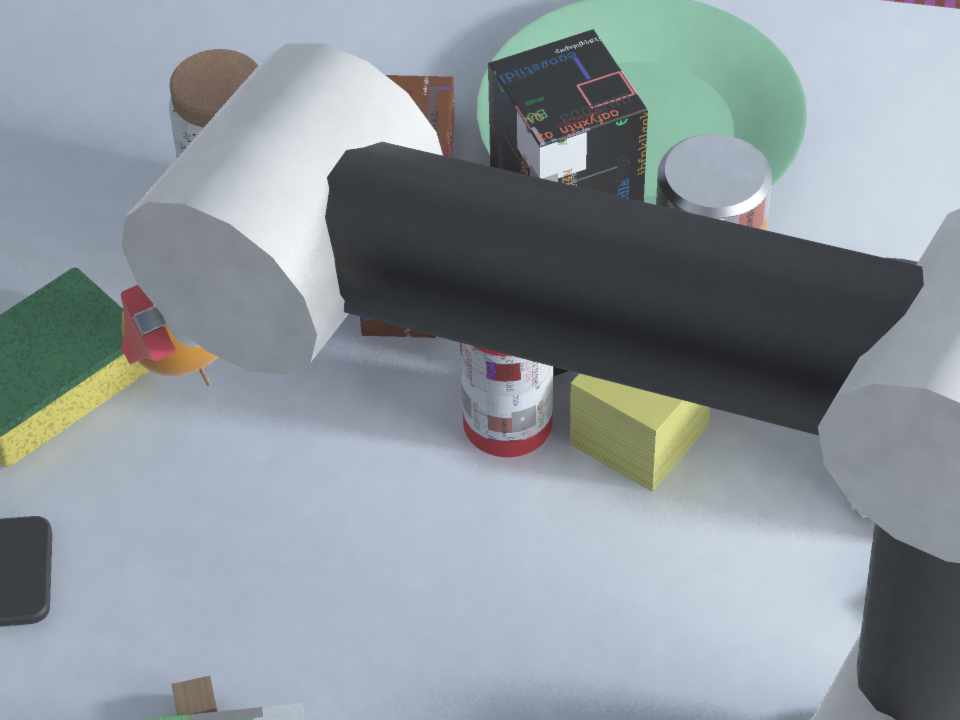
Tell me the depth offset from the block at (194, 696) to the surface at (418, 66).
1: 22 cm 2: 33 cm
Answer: 2
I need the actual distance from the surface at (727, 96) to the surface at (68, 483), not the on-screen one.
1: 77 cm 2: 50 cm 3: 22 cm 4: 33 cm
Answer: 2
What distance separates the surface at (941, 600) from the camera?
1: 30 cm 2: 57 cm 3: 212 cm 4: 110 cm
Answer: 4
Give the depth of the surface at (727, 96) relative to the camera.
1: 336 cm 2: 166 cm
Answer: 2
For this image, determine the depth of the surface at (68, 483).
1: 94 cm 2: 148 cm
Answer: 2
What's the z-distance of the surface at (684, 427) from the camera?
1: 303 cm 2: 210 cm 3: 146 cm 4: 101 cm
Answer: 3
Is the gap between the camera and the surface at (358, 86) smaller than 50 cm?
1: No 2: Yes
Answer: 1
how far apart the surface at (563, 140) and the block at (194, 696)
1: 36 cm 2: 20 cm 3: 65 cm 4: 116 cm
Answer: 1
